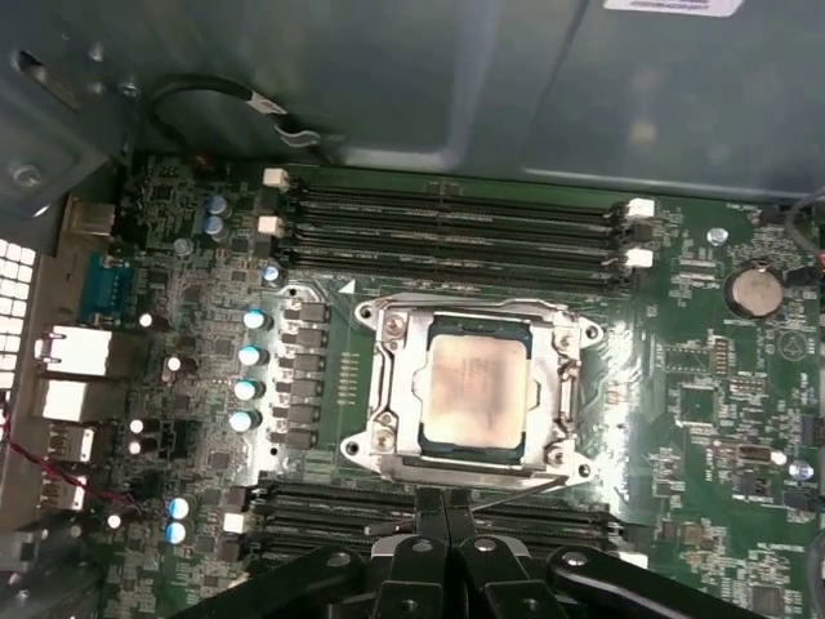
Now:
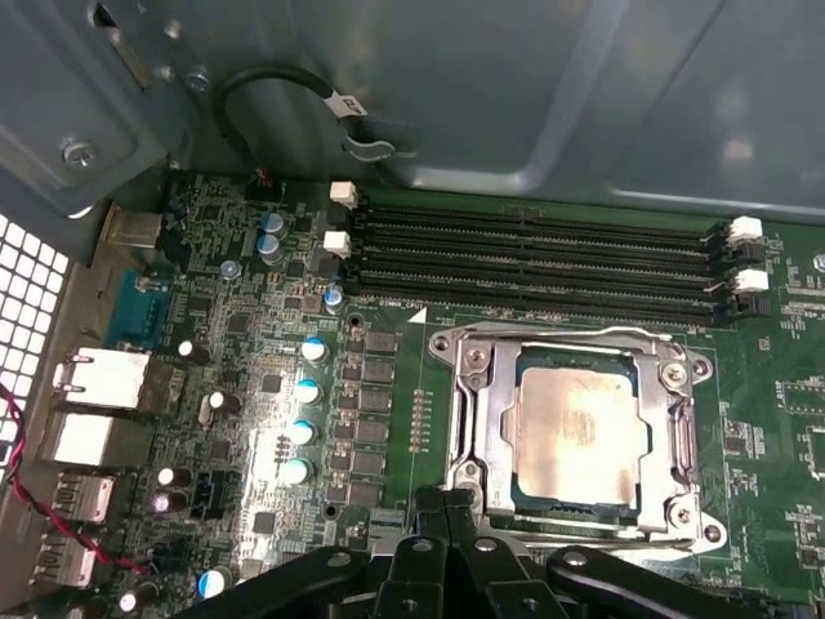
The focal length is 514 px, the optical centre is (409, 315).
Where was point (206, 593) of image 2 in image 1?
[175, 515]
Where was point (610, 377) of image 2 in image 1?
[508, 342]
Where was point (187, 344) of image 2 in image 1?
[147, 317]
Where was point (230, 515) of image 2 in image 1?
[192, 454]
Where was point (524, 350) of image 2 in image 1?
[436, 318]
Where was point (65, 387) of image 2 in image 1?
[44, 359]
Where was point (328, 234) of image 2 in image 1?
[261, 218]
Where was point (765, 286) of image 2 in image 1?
[648, 264]
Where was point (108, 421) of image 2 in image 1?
[83, 385]
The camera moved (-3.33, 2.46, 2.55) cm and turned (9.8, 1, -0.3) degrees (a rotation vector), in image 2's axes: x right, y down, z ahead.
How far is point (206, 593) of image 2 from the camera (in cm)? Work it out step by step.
Same point in image 1: (175, 515)
Lens distortion: small
Corrected for the turn = (175, 515) rotated by (-9.8, -1, 0.3) degrees = (141, 626)
Disparity in x = 141 - 206 = -65 px
Pixels from centre = 141 - 409 = -268 px
Depth = (focal length · move right - pixels from centre · move ahead) / disparity = (514 · (-3.33) - (-268) · 2.55) / (-65) = (-1711.62 - (-683.4)) / (-65) = -1028.22 / (-65) = 15.8 cm
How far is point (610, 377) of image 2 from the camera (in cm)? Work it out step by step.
Same point in image 1: (508, 342)
Lens distortion: small
Corrected for the turn = (508, 342) rotated by (-9.8, -1, 0.3) degrees = (501, 432)
Disparity in x = 501 - 610 = -109 px
Pixels from centre = 501 - 409 = 92 px
Depth = (focal length · move right - pixels from centre · move ahead) / disparity = (514 · (-3.33) - 92 · 2.55) / (-109) = (-1711.62 - 234.6) / (-109) = -1946.22 / (-109) = 17.9 cm
